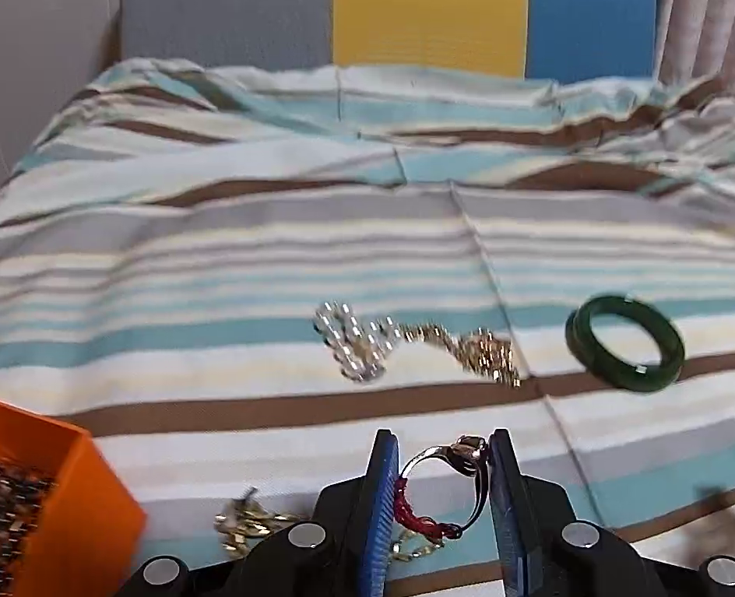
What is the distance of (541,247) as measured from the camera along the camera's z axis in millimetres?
314

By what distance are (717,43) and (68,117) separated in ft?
4.847

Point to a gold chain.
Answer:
(247, 522)

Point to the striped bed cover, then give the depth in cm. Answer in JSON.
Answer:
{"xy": [598, 242], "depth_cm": 32.6}

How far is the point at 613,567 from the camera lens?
0.060 m

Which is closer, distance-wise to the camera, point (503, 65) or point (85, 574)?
point (85, 574)

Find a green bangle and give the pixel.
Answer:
[625,341]

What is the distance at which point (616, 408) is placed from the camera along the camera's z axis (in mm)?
215

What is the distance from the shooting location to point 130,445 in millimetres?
191

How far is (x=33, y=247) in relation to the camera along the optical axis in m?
0.298

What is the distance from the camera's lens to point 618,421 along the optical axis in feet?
0.684

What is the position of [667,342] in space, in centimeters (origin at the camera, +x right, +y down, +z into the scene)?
(17.8, 2.5, 24.6)

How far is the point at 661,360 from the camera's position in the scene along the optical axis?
0.241 meters

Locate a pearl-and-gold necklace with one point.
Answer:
(363, 337)

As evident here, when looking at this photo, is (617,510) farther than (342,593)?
Yes

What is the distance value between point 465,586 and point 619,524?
7.3 cm

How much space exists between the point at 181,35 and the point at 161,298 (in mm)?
661

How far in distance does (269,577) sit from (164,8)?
2.897ft

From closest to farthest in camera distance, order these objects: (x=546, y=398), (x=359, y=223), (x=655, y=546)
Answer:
(x=655, y=546)
(x=546, y=398)
(x=359, y=223)

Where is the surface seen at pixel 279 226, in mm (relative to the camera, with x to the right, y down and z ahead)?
(-60, -49, 321)

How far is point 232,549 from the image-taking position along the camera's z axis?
0.519 ft

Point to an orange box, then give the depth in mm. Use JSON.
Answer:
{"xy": [77, 507], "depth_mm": 121}
